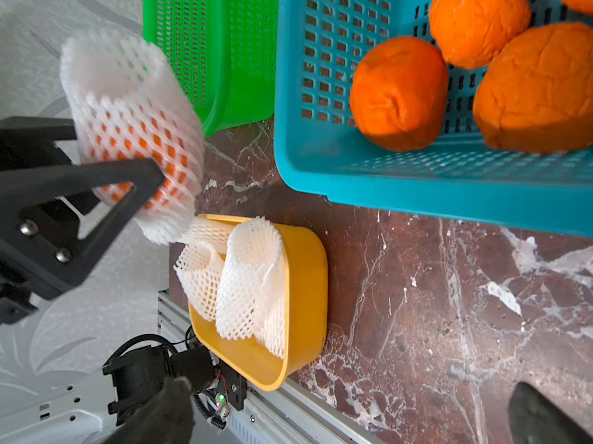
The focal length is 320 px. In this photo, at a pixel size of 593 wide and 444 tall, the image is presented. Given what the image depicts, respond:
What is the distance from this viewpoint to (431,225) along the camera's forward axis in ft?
0.83

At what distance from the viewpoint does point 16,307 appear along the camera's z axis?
0.628 ft

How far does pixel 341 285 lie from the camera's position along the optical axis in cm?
34.0

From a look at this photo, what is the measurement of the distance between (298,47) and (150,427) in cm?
22.7

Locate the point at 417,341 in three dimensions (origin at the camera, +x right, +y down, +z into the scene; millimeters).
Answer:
(106, 96, 267)

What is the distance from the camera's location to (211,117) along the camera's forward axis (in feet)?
1.15

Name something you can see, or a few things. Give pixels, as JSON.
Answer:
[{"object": "foam net", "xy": [134, 123]}]

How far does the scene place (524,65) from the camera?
14.3 centimetres

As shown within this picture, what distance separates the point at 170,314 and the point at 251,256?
1.807 ft

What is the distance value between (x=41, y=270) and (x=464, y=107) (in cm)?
27.9

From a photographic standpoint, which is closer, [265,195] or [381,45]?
[381,45]

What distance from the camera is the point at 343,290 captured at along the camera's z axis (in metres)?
0.34

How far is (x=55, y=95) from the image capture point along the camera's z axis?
69.4cm

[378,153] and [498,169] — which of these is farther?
[378,153]

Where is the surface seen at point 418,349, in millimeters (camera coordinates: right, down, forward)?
(107, 103, 266)

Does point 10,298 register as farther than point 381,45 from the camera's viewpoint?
No

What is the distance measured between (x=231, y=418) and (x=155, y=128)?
48.7 centimetres

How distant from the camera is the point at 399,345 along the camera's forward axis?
0.28 metres
